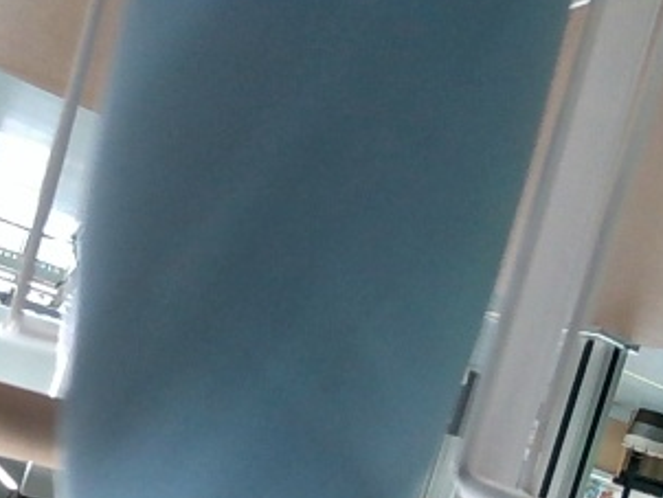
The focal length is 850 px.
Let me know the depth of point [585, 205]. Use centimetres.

Around 22.1 cm

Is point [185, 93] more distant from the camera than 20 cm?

No

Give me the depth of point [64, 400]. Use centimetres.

Around 12.4 cm

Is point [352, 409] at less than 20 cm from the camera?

Yes

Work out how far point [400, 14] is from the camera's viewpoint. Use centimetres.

Around 11.6 cm

